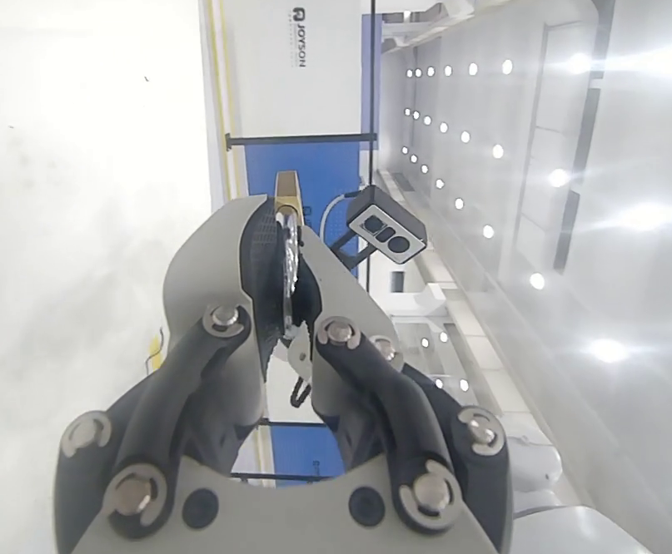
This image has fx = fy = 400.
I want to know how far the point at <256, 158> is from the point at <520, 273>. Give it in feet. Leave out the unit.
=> 13.2
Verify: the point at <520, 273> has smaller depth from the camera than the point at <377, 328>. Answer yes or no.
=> No
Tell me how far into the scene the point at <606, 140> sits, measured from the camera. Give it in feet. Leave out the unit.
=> 13.2
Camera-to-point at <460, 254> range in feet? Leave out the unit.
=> 21.6
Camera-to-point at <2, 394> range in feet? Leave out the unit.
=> 0.8
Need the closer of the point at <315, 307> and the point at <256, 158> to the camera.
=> point at <315, 307>
